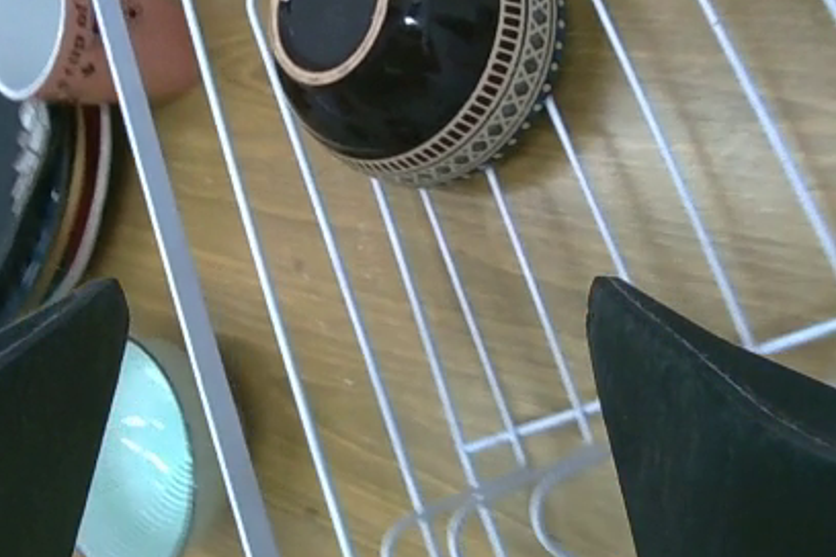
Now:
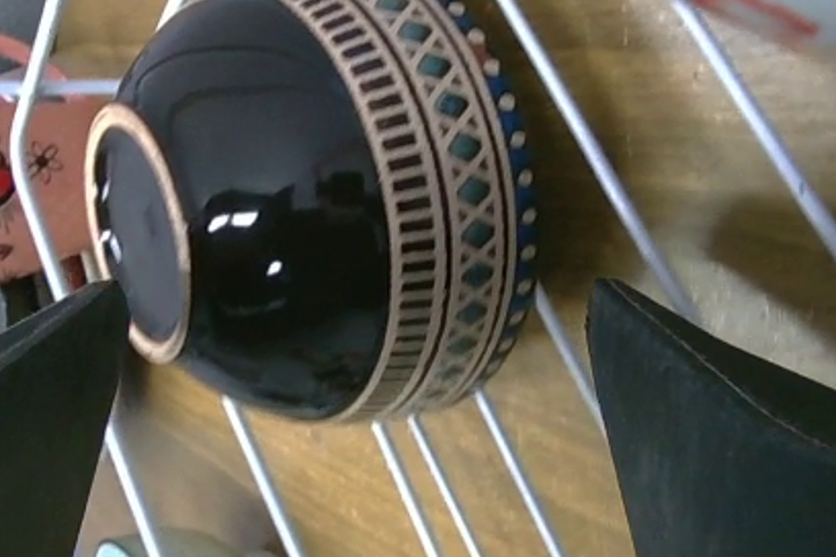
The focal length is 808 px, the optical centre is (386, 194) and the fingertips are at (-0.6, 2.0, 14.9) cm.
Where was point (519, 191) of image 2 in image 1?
[554, 51]
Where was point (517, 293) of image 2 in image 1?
[533, 110]
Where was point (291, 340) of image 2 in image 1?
[388, 98]
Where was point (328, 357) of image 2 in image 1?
[399, 116]
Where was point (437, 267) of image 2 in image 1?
[507, 72]
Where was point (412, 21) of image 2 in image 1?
out of view
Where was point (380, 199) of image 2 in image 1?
[495, 24]
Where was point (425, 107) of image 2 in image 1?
out of view
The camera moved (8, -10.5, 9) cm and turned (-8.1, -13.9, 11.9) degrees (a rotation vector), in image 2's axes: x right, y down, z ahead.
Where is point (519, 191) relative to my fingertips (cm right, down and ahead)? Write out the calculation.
Match in image 1: (554, 51)
Lens distortion: small
Corrected for the turn = (554, 51) rotated by (8.1, 13.9, -11.9) degrees = (733, -146)
Parallax in y = -146 - 191 = -337 px
Pixels from centre = -146 - 194 = -340 px
Depth = (focal length * move down - pixels from centre * move ahead) / parallax = (808 * (-10.5) - (-340) * 9) / (-337) = (-8484 - (-3060)) / (-337) = -5424 / (-337) = 16.1 cm
Right of the camera = (x - centre x) * depth / focal length = (519 - 386) * 16.1 / 808 = 2.7 cm
Down from the camera = (y - centre y) * depth / focal length = (191 - 194) * 16.1 / 808 = -0.1 cm
From the fingertips = (right, down, depth) - fingertips = (2.7, -0.1, 16.1) - (-0.6, 2.0, 14.9) = (3.3, -2.1, 1.2) cm
Would closing now pinch that exact spot? no
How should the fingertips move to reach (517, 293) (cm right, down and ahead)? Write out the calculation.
Match in image 1: (533, 110)
Lens distortion: small
Corrected for the turn = (533, 110) rotated by (8.1, 13.9, -11.9) degrees = (720, -73)
Parallax in y = -73 - 293 = -366 px
Pixels from centre = -73 - 194 = -267 px
Depth = (focal length * move down - pixels from centre * move ahead) / parallax = (808 * (-10.5) - (-267) * 9) / (-366) = (-8484 - (-2403)) / (-366) = -6081 / (-366) = 16.6 cm
Right of the camera = (x - centre x) * depth / focal length = (517 - 386) * 16.6 / 808 = 2.7 cm
Down from the camera = (y - centre y) * depth / focal length = (293 - 194) * 16.6 / 808 = 2.0 cm
From the fingertips = (right, down, depth) - fingertips = (2.7, 2.0, 16.6) - (-0.6, 2.0, 14.9) = (3.3, 0.0, 1.7) cm
Would closing now pinch that exact spot? maybe
